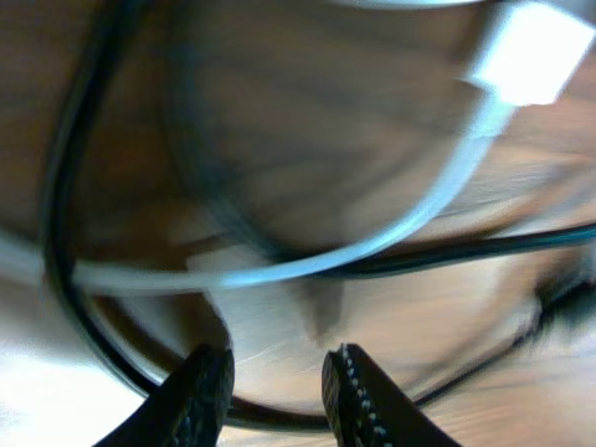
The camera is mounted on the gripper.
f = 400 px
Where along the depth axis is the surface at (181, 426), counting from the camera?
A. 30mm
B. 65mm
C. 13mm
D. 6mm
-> B
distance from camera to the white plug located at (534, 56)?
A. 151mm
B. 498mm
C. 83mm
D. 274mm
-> C
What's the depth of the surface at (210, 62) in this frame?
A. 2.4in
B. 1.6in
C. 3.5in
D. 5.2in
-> A
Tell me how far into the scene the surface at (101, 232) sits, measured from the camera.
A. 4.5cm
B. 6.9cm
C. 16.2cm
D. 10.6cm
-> B
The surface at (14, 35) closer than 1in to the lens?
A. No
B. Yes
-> A
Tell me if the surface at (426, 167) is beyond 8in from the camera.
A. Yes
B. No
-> B
